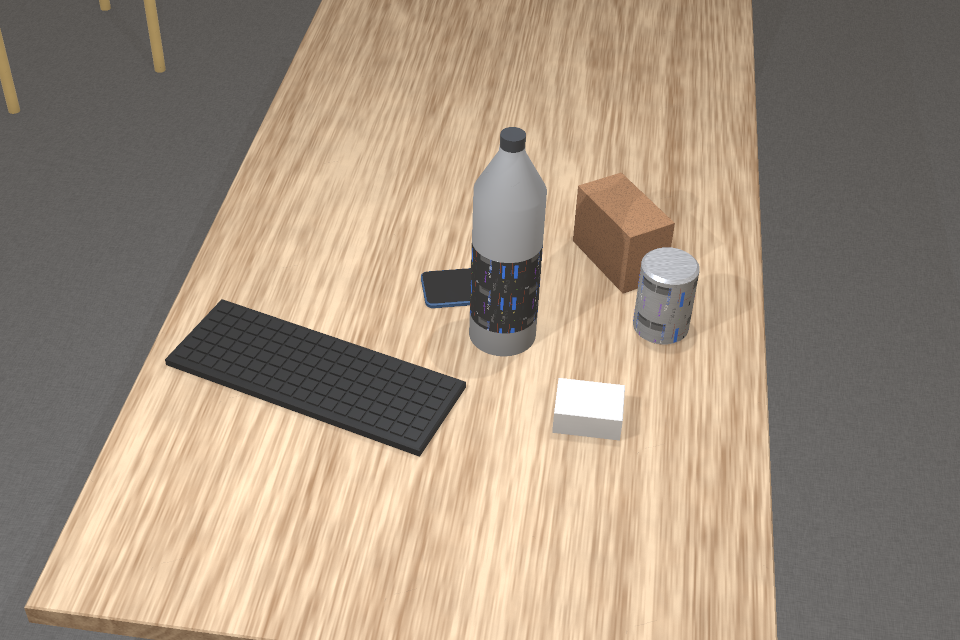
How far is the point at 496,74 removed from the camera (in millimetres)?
2180

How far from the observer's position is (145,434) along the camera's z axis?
5.046ft

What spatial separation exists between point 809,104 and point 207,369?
2.137 metres

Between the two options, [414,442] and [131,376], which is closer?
[414,442]

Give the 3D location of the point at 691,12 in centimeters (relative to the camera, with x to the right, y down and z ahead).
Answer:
(38.9, -56.5, 236.3)

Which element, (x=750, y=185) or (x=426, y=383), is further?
(x=750, y=185)

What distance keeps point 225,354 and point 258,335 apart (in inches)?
2.13

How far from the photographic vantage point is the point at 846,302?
8.847 feet

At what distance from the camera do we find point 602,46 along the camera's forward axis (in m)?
2.260

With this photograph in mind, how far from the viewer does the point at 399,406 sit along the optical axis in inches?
61.47

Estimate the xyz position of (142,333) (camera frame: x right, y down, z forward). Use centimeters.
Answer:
(-67.3, 2.7, 256.4)

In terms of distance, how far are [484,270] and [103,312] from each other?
50.69 inches

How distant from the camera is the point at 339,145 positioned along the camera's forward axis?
79.02 inches

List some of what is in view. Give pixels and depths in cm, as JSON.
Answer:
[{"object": "bottle", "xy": [507, 249], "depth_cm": 154.1}, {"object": "box", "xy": [589, 409], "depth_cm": 154.1}]

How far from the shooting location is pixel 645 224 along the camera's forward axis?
5.622ft

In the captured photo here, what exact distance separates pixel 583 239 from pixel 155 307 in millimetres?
1149

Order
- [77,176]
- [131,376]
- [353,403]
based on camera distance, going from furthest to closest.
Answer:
[77,176], [131,376], [353,403]

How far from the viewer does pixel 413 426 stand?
153.7cm
